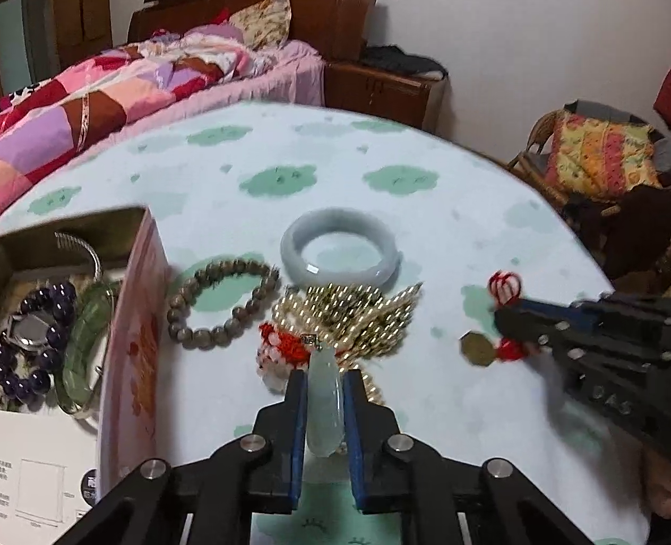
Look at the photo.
- Checking: how far is the pale green jade pendant at [323, 410] from my camera right now? Give it in m. Digits only.
= 0.112
- Distance of pixel [239, 107] relative to the pale green jade pendant at [323, 410]? Give it in m. Digits only.
= 0.395
- Report the point-to-point distance between pixel [447, 287] and pixel [395, 179]. Give it in m. Digits only.
= 0.125
- How far does the camera sit from pixel [538, 94]? Give it in m. Digits only.
= 1.287
- Quick sanity check: pixel [447, 287] more than 0.38 meters out from the camera?
= Nope
- is pixel [485, 72] nearer to camera compared to pixel [395, 179]
= Nope
